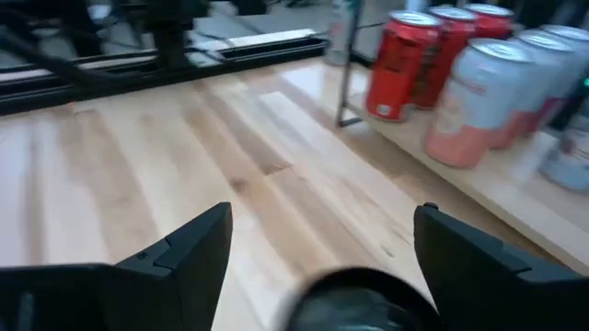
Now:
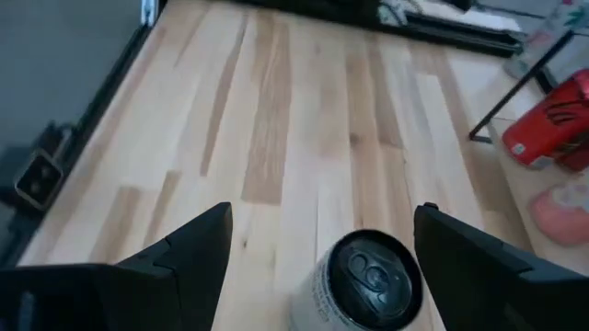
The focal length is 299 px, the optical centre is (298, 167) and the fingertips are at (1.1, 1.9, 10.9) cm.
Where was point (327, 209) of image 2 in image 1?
[251, 278]
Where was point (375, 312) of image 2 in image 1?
out of view
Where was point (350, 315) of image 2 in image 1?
out of view
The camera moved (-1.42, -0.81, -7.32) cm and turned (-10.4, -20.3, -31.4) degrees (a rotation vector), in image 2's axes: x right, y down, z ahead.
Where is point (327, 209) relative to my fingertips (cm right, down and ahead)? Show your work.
In image 1: (251, 278)
Lens distortion: small
Without the rotation = (251, 278) rotated by (10.4, 20.3, 31.4) degrees = (319, 210)
Shift in x = 319 - 327 = -8 px, too small to triangulate
Estimated depth: about 35.5 cm
Right of the camera = (x - centre x) * depth / focal length = (327 - 298) * 35.5 / 299 = 3.4 cm
Down from the camera = (y - centre y) * depth / focal length = (209 - 167) * 35.5 / 299 = 5.0 cm
Offset = (right, down, depth) - fingertips = (3.4, 5.0, 35.5) - (1.1, 1.9, 10.9) = (2.3, 3.1, 24.6) cm
Between the fingers? no
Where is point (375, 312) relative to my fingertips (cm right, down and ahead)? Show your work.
In image 1: out of view, so can't triangulate
Estimated depth: about 15.2 cm
Right of the camera = (x - centre x) * depth / focal length = (375 - 298) * 15.2 / 299 = 3.9 cm
Down from the camera = (y - centre y) * depth / focal length = (312 - 167) * 15.2 / 299 = 7.4 cm
Offset = (right, down, depth) - fingertips = (3.9, 7.4, 15.2) - (1.1, 1.9, 10.9) = (2.8, 5.5, 4.3) cm
Between the fingers? no
